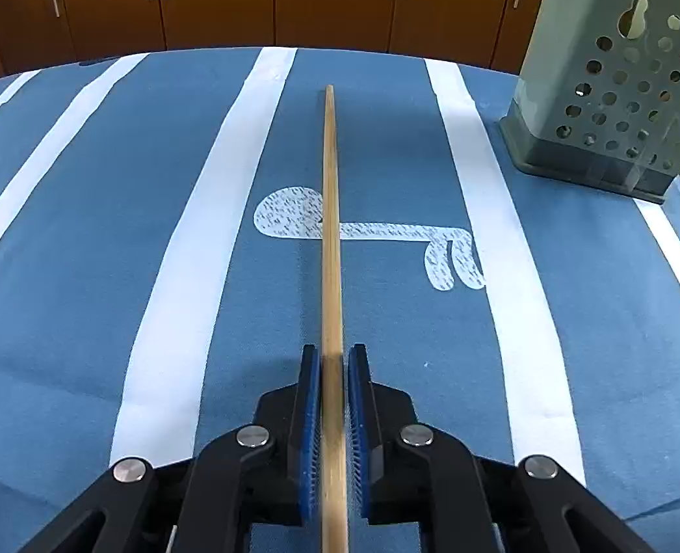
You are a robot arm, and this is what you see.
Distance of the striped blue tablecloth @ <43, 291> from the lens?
Seen from the camera, the striped blue tablecloth @ <43, 291> lies at a depth of 13.7 cm.
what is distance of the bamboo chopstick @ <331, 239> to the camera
The distance between the lens and the bamboo chopstick @ <331, 239> is 15.7 cm.
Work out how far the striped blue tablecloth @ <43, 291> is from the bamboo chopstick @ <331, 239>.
The segment joining the striped blue tablecloth @ <43, 291> and the bamboo chopstick @ <331, 239> has a length of 12.6 cm.
